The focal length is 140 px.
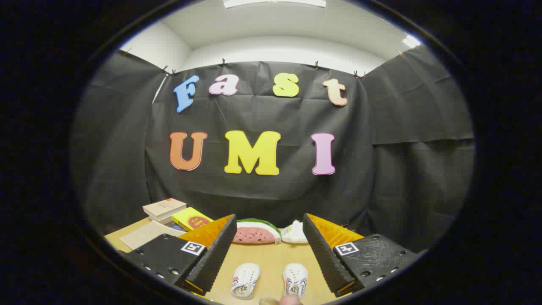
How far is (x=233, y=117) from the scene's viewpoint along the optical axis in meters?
0.89

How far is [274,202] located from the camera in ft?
2.75

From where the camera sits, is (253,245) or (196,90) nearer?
(253,245)

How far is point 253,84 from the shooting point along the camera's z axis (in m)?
0.91

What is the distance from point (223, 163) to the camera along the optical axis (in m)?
0.86

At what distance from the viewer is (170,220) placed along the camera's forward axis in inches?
19.16

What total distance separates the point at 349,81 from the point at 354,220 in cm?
140.7

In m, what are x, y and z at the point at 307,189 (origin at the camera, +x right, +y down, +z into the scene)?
(0.215, 0.256, 0.859)

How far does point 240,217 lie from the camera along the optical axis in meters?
0.81

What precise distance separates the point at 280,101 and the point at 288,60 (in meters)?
0.54

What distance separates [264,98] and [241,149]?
456 mm

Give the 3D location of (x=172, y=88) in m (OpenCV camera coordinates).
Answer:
(-1.004, -0.746, 0.873)

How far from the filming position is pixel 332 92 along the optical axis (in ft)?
3.05

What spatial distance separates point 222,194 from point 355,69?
1775 millimetres

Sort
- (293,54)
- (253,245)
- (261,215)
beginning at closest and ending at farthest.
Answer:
(253,245)
(261,215)
(293,54)

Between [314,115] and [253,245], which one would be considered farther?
[314,115]

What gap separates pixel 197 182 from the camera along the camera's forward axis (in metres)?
0.83

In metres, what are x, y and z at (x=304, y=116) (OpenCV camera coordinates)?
(0.205, -0.314, 0.908)

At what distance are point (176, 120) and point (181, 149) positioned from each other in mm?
305

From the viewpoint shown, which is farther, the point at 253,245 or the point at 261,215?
the point at 261,215

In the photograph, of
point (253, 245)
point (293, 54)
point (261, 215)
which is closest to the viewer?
point (253, 245)

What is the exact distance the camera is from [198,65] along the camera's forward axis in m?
0.91

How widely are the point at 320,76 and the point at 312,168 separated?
2.993ft
